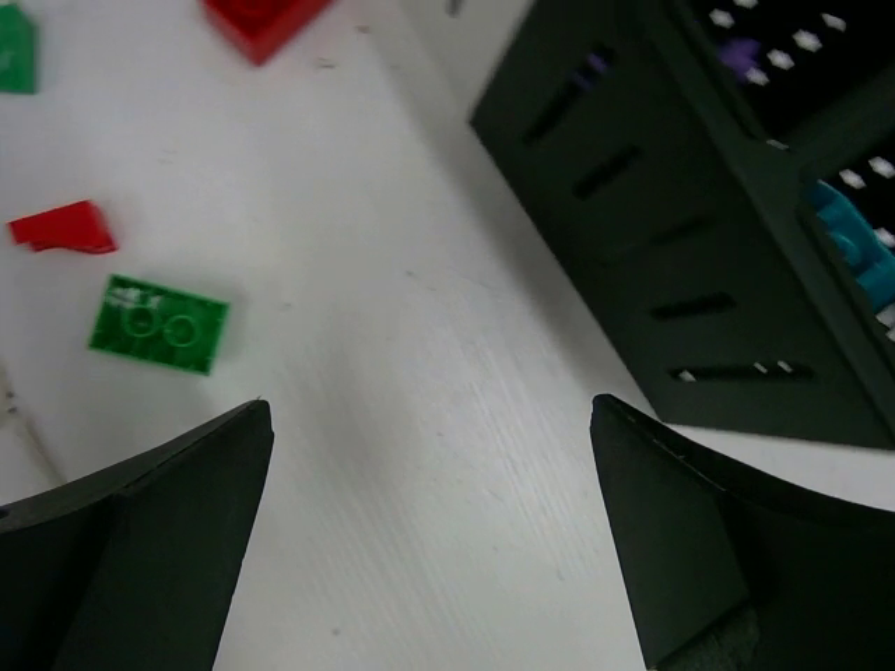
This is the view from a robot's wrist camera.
Operator: how much to nudge the hand left or right for the small red lego at pixel [73, 227]
(A) right 15 centimetres
(B) left 15 centimetres
Robot: (B)
Operator: how much to nudge the hand left or right for the small green lego at pixel [147, 322]
(A) left 12 centimetres
(B) right 12 centimetres
Robot: (A)
Operator: Would a 8 centimetres advance of the TCP along its approach vector fall short of the small green lego at pixel [147, 322]?
(A) Yes
(B) No
Robot: (B)
Operator: Along the approach direction, how far must the gripper still advance to reach the small red lego at pixel [73, 227]?
(A) 10 centimetres
(B) 6 centimetres
(C) 4 centimetres
(D) 2 centimetres
Robot: (A)
